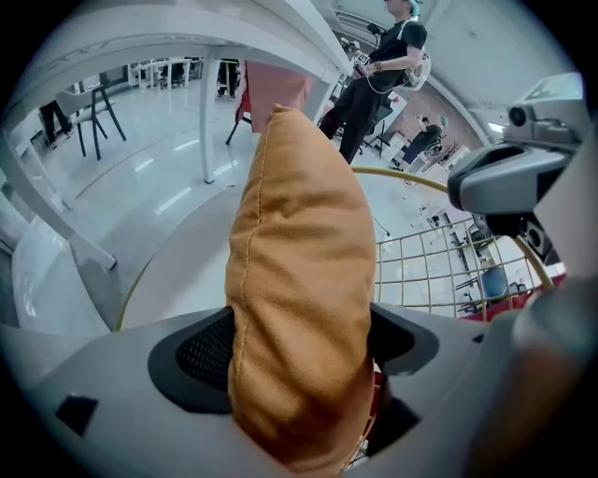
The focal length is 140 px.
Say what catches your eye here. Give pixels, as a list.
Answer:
- cushion [300, 279]

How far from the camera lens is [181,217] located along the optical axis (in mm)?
605

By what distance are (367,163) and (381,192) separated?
2.900ft

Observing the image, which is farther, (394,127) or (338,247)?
(394,127)

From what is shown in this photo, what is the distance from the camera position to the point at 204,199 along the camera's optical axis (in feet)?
2.317

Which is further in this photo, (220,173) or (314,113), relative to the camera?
(220,173)

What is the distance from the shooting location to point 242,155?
103.6 centimetres

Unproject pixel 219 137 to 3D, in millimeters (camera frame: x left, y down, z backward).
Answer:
(774, -955, -1073)

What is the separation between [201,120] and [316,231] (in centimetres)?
80.9

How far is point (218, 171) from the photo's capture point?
85.3 cm

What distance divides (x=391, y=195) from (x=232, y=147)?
2147mm

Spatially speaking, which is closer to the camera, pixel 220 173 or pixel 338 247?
pixel 338 247

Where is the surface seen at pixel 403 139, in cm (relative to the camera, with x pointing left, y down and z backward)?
(-270.8, -257.5, -276.5)

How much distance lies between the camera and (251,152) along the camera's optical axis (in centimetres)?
110.2

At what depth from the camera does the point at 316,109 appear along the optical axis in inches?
12.82

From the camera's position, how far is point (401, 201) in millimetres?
1917

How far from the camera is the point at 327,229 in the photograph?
0.085 metres

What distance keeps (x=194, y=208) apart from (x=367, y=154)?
3262mm
